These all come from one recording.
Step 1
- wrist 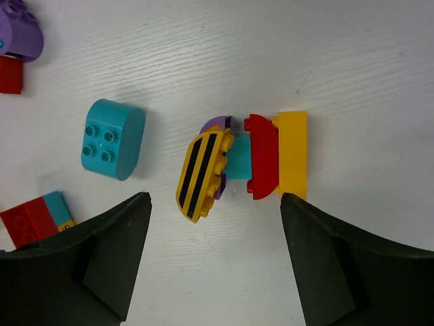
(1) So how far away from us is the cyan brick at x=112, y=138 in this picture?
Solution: ~0.203 meters
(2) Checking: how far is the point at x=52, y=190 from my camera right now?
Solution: ~0.266 meters
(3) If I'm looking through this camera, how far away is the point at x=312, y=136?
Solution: ~0.211 meters
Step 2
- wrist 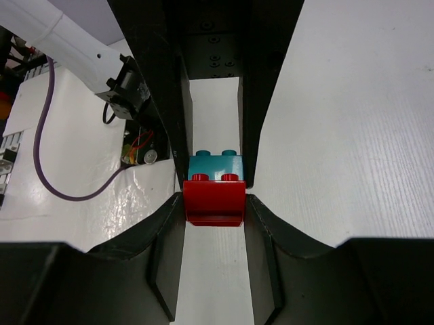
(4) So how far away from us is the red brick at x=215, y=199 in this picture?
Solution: ~0.137 meters
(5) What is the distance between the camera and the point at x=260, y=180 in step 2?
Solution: ~0.413 meters
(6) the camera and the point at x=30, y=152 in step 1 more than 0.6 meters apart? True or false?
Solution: false
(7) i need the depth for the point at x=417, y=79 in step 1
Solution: ~0.190 meters
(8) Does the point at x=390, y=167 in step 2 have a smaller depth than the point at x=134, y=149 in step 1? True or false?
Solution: false
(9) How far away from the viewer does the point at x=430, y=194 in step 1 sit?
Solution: ~0.202 meters
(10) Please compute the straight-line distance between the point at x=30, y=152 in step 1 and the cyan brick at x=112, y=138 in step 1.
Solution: ~0.121 meters
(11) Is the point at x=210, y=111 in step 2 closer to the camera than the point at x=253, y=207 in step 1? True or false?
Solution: false
